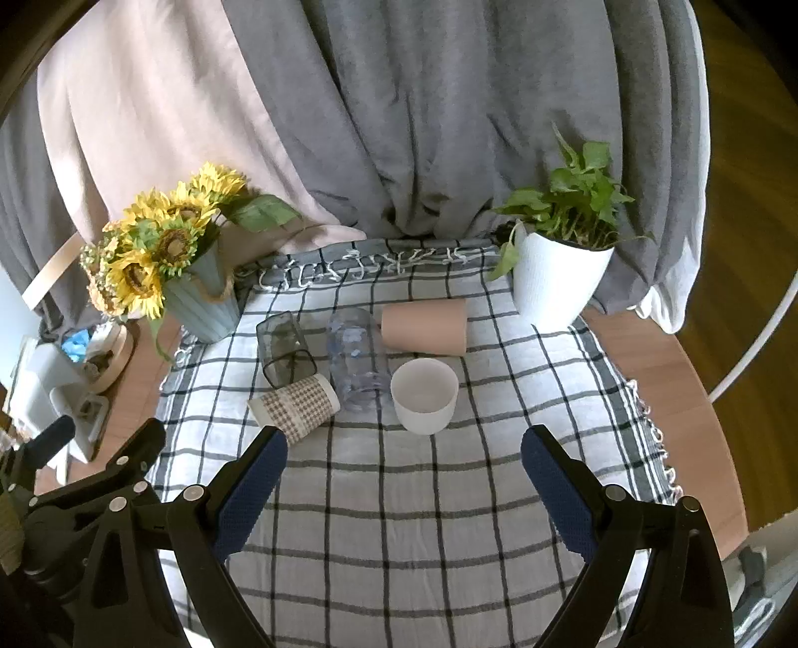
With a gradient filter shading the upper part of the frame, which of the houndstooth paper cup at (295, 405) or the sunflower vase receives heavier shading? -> the sunflower vase
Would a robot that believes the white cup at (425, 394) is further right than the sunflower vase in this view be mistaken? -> no
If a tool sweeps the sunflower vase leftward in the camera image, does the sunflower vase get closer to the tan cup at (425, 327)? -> no
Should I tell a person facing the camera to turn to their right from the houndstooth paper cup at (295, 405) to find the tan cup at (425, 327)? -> no
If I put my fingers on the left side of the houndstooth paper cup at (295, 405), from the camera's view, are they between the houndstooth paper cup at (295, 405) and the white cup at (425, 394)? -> no
